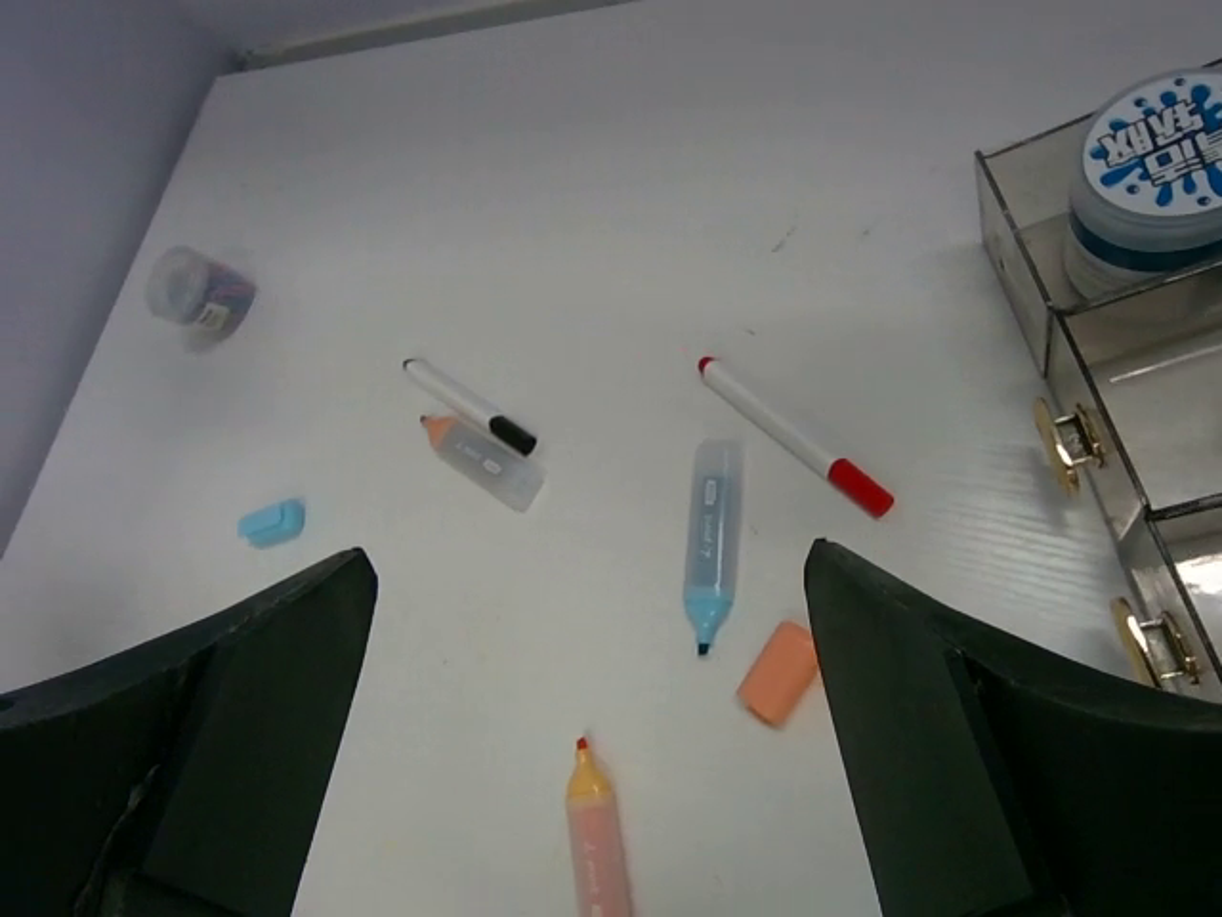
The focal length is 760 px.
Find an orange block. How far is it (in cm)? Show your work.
Location: (778, 669)
Edge pixels: (758, 658), (807, 691)
Size in pixels = √((807 − 758)² + (691 − 658)²) = 59 px
Physical size ≈ 2.4 cm
Distance = focal length × physical size / size in pixels = 760 × 2.4 / 59 = 30.9 cm
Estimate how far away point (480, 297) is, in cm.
49.2
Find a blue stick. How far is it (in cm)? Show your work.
Location: (711, 541)
Edge pixels: (704, 656), (720, 443)
Size in pixels = √((720 − 704)² + (656 − 443)²) = 214 px
Physical size ≈ 10.3 cm
Distance = focal length × physical size / size in pixels = 760 × 10.3 / 214 = 36.6 cm
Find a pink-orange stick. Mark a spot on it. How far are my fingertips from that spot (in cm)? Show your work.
Where the fingertips would meet: at (587, 562), depth ≈ 14.9 cm
Pink-orange stick: at (594, 841), depth ≈ 34.0 cm
Ahead = object depth − fingertip depth = 34.0 − 14.9 = 19.1 cm
Right of the fingertips ≈ -0.4 cm
Down from the fingertips ≈ 15.1 cm
Distance = √(ahead² + right² + down²) = √(19.1² + (-0.4)² + 15.1²) = 24.4 cm
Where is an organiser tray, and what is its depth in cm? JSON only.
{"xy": [1012, 230], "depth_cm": 28.3}
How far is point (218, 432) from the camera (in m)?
0.58
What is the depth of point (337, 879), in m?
0.41
